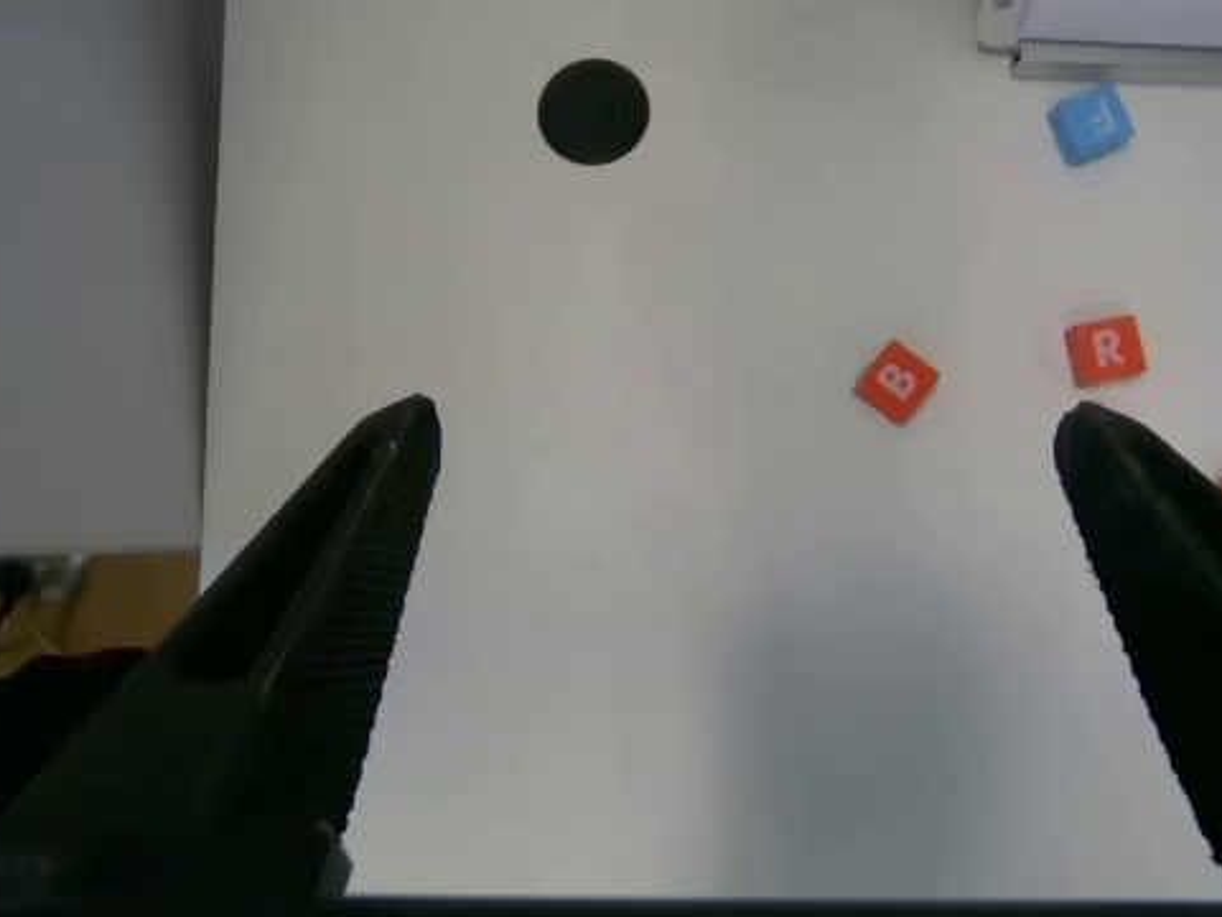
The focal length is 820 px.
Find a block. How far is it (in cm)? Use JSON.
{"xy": [1090, 123], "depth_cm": 41.0}
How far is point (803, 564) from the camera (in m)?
0.409
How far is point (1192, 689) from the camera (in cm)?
8.9
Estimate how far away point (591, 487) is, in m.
0.416
